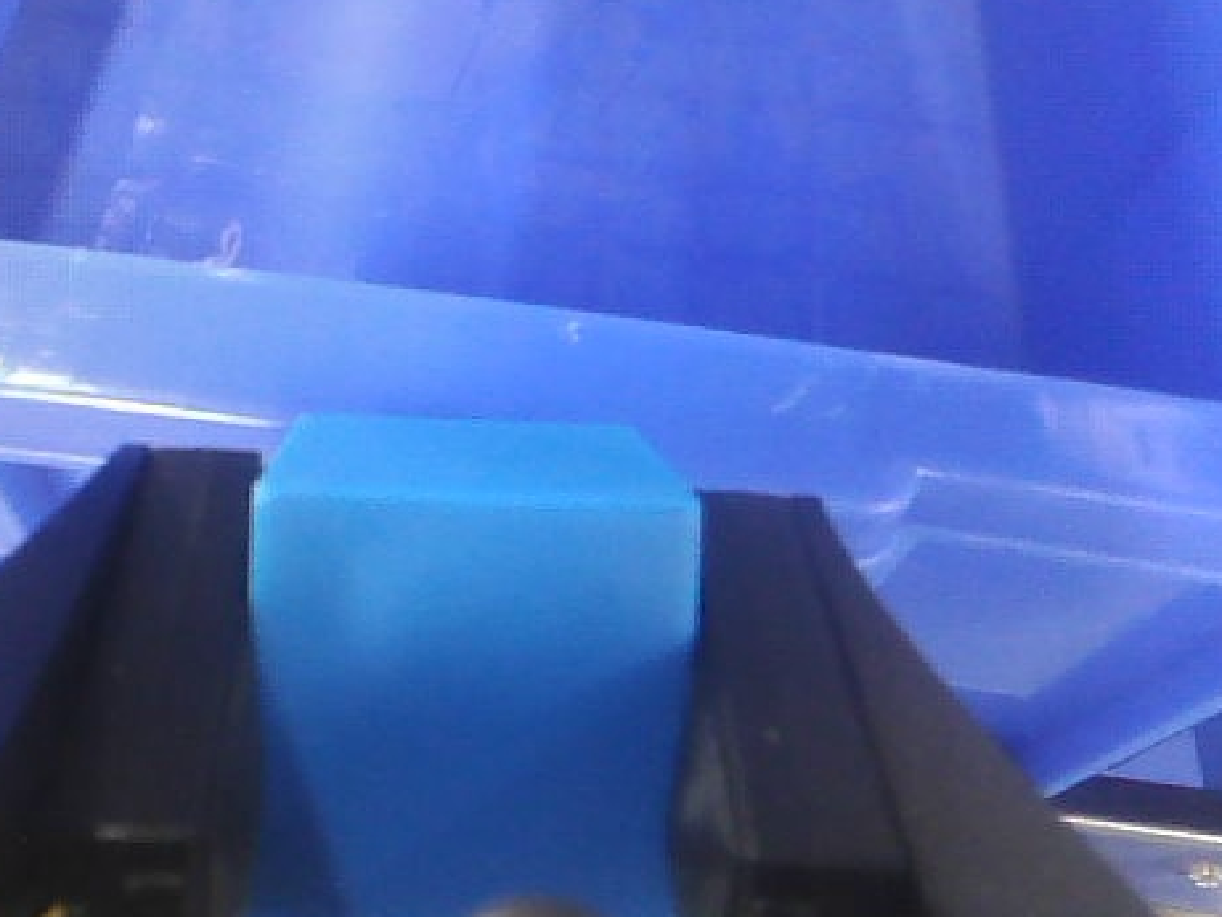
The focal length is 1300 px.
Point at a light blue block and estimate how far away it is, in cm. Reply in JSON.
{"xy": [475, 589], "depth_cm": 9.5}
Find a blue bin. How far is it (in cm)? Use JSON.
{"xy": [804, 94], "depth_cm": 41.5}
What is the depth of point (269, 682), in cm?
9.6
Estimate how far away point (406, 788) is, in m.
0.099
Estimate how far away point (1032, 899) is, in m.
0.065
